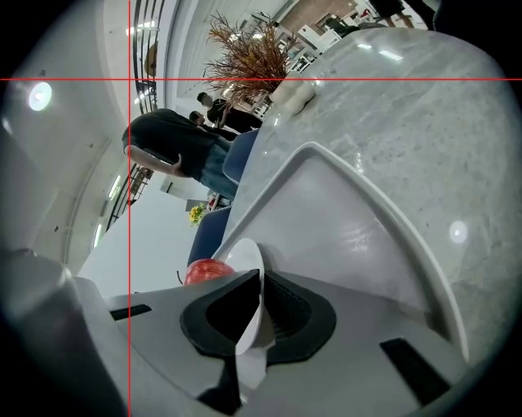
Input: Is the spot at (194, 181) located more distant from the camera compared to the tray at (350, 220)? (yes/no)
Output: yes
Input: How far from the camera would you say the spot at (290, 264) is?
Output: Its depth is about 4.6 inches.
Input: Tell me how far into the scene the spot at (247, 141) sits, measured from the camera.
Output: That's 22.6 inches.
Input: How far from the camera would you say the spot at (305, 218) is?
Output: Somewhere near 4.6 inches.
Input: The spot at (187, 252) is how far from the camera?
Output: Around 89.3 inches.
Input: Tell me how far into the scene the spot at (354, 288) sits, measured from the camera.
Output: The camera is 2.4 inches from the spot at (354, 288).
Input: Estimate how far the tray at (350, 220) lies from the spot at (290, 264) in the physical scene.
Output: It's about 2.8 inches.
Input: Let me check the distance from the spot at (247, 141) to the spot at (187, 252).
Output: 100.3 inches or so.
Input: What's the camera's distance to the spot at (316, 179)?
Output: Roughly 4.7 inches from the viewpoint.
